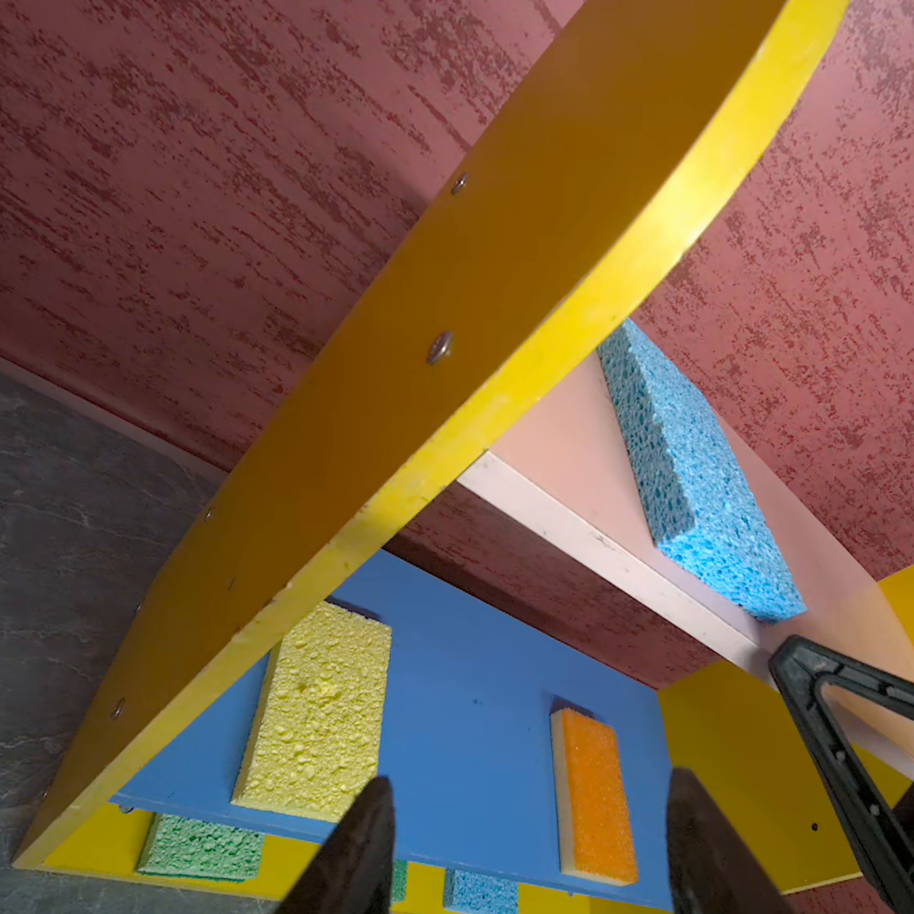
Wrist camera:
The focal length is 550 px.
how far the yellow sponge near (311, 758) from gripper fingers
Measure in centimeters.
27.1 centimeters
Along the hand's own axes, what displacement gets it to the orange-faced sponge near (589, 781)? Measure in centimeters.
5.2 centimeters to the right / 32.0 centimeters down / 24.4 centimeters forward
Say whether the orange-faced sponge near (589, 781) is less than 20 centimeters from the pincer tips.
no
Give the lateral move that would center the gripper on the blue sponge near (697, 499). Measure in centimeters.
5.6 centimeters to the right
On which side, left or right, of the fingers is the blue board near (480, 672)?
left
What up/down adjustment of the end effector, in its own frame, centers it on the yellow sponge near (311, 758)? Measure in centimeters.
18.3 centimeters down
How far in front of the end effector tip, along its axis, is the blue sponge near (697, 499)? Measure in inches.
3.8 inches
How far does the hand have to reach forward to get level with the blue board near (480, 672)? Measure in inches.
11.3 inches
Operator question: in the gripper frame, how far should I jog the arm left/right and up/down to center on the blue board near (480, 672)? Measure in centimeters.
3.8 centimeters to the left / 24.8 centimeters down
